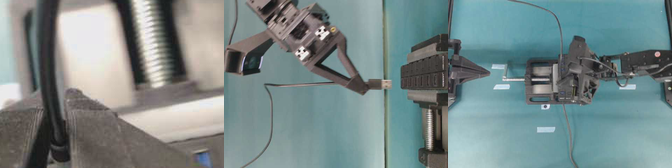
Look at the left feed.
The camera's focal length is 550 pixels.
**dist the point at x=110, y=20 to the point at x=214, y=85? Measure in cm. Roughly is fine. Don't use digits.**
Seven centimetres

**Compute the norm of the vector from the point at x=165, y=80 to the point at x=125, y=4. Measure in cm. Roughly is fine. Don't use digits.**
Six centimetres

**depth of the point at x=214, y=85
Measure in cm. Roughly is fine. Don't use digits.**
Twenty-nine centimetres

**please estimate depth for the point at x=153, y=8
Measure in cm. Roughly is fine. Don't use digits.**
Twenty-nine centimetres

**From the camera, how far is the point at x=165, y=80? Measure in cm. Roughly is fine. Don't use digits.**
Twenty-seven centimetres

